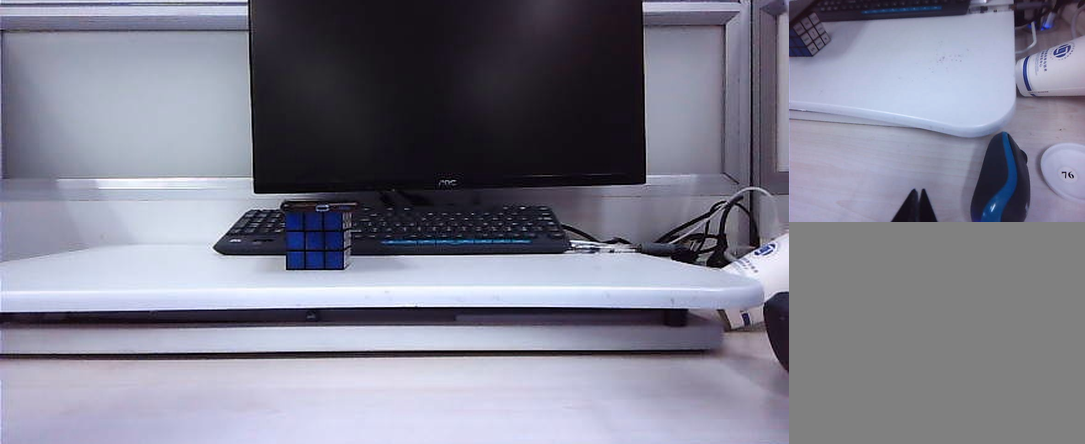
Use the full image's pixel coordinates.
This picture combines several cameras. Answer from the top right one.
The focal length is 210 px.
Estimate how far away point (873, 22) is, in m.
0.445
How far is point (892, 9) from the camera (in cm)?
43.2
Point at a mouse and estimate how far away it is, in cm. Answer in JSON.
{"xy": [1002, 185], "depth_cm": 16.5}
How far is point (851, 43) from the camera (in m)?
0.390
